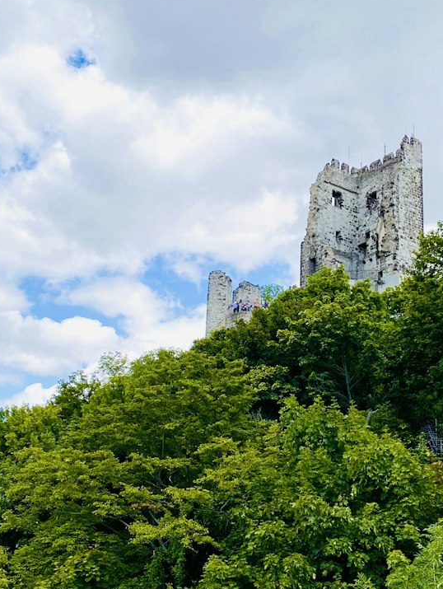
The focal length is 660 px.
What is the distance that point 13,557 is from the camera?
56.8 ft

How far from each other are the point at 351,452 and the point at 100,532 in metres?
7.35

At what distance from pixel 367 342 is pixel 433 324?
5.58 meters

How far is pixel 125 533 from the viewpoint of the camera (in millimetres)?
17012

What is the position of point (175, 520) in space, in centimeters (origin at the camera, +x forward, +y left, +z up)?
(1359, 92, -462)

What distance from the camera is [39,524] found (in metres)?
17.7

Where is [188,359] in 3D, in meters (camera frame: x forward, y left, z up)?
(18.71, 0.91, -1.85)

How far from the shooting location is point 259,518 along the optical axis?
43.0 ft

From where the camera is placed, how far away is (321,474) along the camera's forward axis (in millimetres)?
12913

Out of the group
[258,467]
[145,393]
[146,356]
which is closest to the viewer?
[258,467]

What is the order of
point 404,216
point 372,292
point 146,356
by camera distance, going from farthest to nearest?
point 404,216
point 372,292
point 146,356

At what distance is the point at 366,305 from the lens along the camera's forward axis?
92.2 feet

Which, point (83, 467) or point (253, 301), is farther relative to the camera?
point (253, 301)

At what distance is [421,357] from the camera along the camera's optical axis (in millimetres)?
21673

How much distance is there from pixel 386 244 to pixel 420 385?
31.0 m

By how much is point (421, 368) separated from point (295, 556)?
12.1 metres

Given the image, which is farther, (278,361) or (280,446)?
(278,361)

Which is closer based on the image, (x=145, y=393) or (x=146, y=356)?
(x=145, y=393)

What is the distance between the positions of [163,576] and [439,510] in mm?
6228

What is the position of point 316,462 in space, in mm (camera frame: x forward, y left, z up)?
(13124, -1902, -3351)

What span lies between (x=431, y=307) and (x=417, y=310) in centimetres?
69

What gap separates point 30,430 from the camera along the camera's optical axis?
31.1m

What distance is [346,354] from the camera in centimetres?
2643
